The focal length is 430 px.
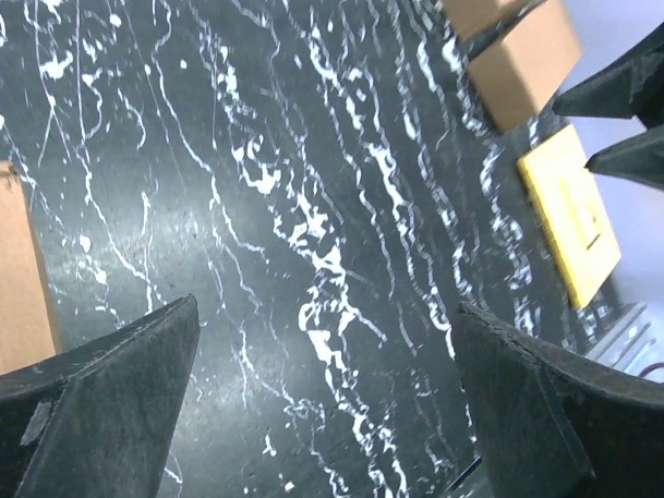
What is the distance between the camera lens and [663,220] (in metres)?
0.627

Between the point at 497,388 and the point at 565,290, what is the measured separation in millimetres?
534

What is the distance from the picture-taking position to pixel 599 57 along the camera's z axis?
629mm

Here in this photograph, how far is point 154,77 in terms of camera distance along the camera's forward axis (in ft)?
0.970

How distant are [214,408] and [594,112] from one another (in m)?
0.354

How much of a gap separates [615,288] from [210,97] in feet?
2.131

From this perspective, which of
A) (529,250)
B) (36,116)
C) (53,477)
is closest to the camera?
(53,477)

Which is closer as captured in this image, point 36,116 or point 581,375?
point 581,375

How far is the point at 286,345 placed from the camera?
322 millimetres

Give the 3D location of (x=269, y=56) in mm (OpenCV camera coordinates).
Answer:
(-51, -159, 353)

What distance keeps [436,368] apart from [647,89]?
28.3 cm

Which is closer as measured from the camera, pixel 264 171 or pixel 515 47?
pixel 264 171

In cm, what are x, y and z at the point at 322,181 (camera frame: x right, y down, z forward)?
(-0.8, -5.7, 36.5)

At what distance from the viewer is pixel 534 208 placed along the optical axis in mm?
550

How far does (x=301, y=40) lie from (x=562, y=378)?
36.7 cm

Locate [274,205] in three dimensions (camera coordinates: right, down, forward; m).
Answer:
(-0.045, -0.034, 0.335)

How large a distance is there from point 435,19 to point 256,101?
276mm

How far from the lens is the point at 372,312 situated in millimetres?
375

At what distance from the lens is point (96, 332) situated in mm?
252

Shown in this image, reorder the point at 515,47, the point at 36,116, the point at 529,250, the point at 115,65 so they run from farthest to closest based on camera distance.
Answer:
the point at 529,250, the point at 515,47, the point at 115,65, the point at 36,116

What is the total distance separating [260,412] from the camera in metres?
0.303

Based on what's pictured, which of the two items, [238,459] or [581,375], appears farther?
[238,459]

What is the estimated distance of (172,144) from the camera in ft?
0.972
